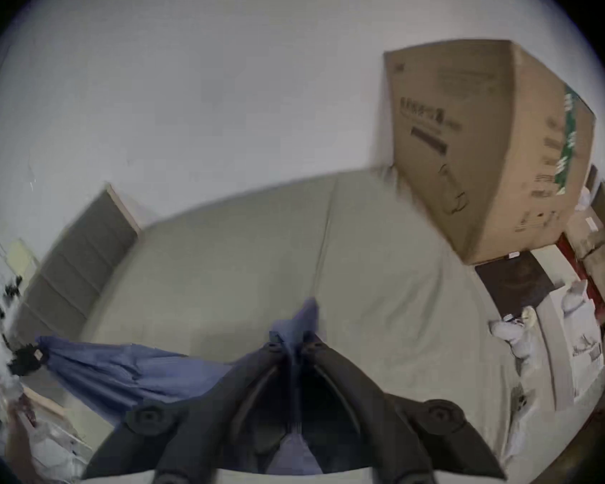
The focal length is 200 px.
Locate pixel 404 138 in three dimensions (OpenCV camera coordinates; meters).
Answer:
(0.388, -0.392, 0.648)

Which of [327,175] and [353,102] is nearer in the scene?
[353,102]

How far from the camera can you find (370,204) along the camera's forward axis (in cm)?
65.4

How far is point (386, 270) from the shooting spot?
45.2 cm

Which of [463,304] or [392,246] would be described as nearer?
[463,304]

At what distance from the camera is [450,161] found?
40.4cm

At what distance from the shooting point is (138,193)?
901 millimetres

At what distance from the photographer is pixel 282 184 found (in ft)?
2.91

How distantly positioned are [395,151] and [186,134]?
0.92 metres

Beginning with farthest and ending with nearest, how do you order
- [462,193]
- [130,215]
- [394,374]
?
[130,215] > [462,193] > [394,374]

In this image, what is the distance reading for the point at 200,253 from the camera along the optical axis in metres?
0.64

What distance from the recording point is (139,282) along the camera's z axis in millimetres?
606

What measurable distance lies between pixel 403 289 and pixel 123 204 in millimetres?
1483

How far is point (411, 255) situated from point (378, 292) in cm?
14.3

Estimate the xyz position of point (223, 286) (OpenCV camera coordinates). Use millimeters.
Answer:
(-215, 120, 513)

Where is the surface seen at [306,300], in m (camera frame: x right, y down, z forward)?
(0.009, 0.129, 0.435)

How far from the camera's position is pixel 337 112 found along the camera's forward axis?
71.1 cm

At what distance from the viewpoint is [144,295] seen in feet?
1.81

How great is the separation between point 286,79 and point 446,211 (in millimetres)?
717

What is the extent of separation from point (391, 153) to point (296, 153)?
43.0 centimetres

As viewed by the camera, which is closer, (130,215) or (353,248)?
(353,248)

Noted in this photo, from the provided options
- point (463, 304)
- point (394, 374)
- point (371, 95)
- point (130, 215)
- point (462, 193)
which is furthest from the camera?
point (130, 215)

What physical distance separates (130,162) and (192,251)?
70.9cm
